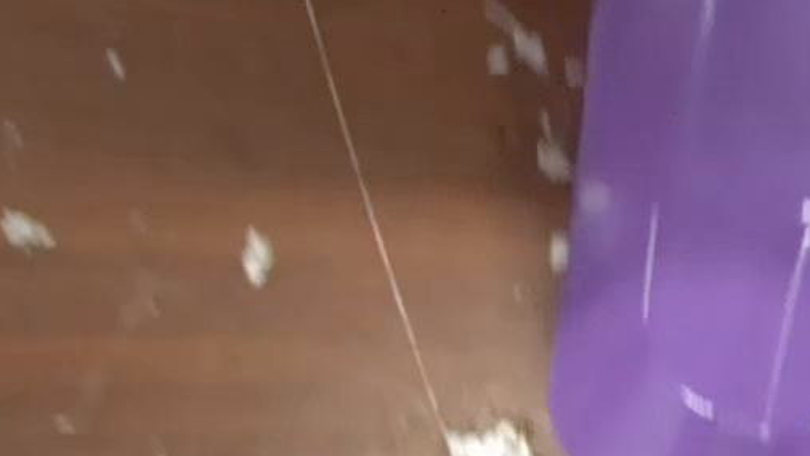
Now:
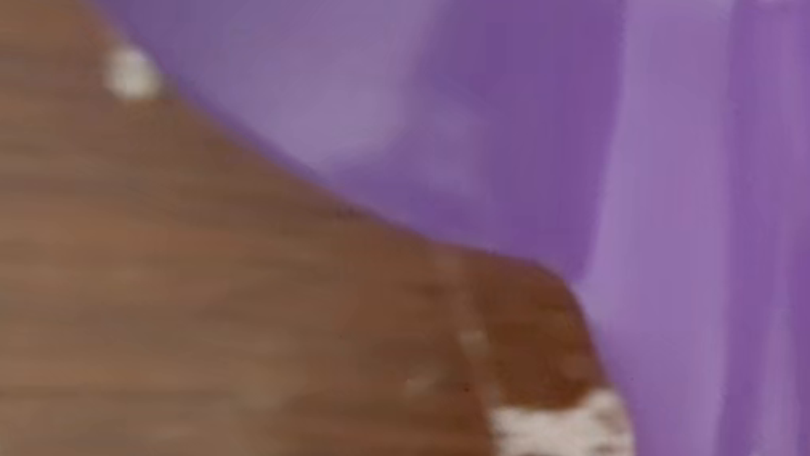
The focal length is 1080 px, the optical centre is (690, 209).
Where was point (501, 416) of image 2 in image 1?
[450, 440]
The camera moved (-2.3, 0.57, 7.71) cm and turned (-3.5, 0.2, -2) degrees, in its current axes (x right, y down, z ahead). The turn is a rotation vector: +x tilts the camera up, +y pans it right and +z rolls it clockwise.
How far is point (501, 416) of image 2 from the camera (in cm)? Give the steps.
In image 1: (450, 440)
Lens distortion: small, but non-square pixels can throw off triangulation
Depth ≈ 9.3 cm
